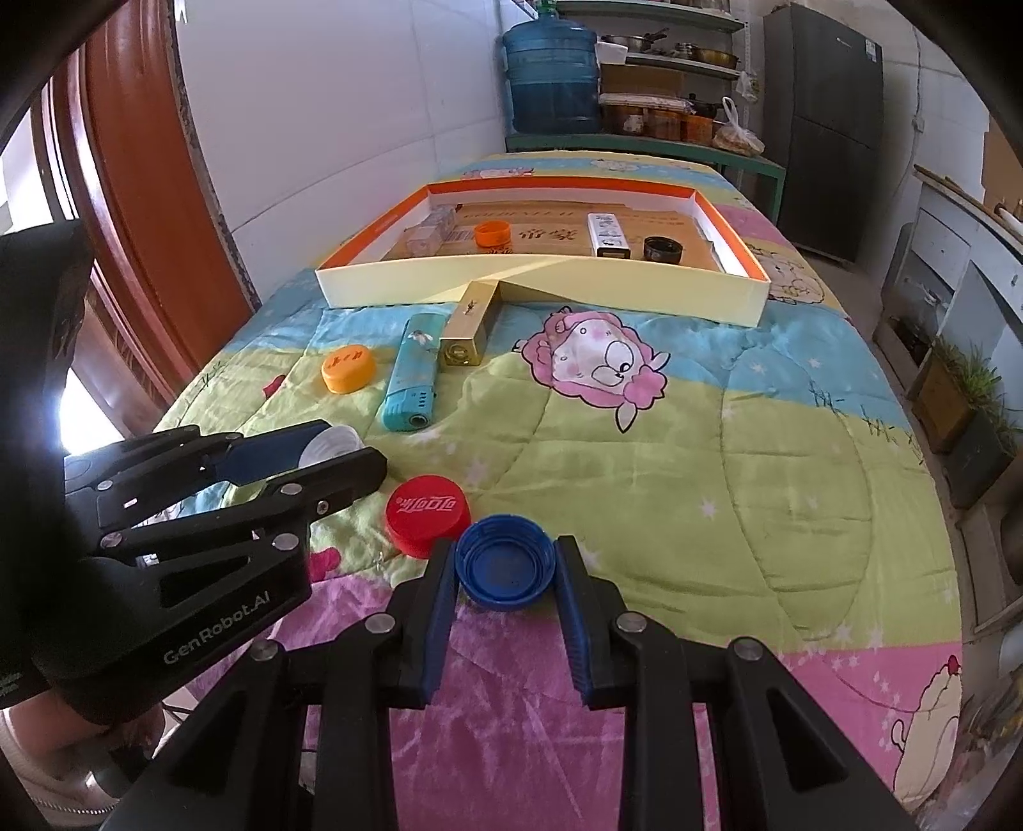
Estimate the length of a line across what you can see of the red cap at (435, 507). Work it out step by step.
Physical span ~ 3.0 cm
Endpoints: (389, 537), (462, 490)
Span in the image = sqrt((462 - 389)**2 + (537 - 490)**2) = 87 px
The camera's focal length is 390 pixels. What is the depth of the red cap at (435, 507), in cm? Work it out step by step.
Depth = focal length * physical span / span in the image = 390 * 3.0 / 87 = 13.4 cm
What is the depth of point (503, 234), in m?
0.279
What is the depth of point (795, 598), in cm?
10.5
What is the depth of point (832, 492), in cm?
12.8
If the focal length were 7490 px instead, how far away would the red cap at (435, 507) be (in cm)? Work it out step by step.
Depth = focal length * physical span / span in the image = 7490 * 3.0 / 87 = 258.3 cm
